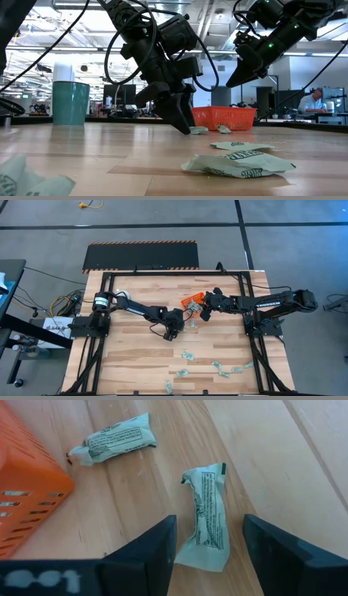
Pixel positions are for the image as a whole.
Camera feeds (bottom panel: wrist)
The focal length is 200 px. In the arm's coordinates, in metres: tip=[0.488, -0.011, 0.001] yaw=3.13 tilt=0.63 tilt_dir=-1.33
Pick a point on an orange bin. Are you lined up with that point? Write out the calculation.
Orange bin: pixel (24, 493)
Spot straight below the gripper: (212, 523)
Error right in the image ≈ -0.088 m
Error up in the image ≈ 0.013 m
Image right, in the arm's axes = (cos(yaw), sin(yaw)) = (cos(3.13), sin(3.13)) = (-1.000, 0.012)
Image up, in the arm's axes = (-sin(yaw), cos(yaw)) = (-0.012, -1.000)
Move = error right · image right + error up · image up = -0.088 · (-1.000, 0.012) + 0.013 · (-0.012, -1.000) = (0.088, -0.014) m
Target = tip + move = (0.488, -0.011) + (0.088, -0.014) = (0.576, -0.025) m
Length of the move = √(0.088² + (-0.014)²) = 0.089 m
Lined up (within 0.02 m)? 0.089 ≥ 0.02, so no
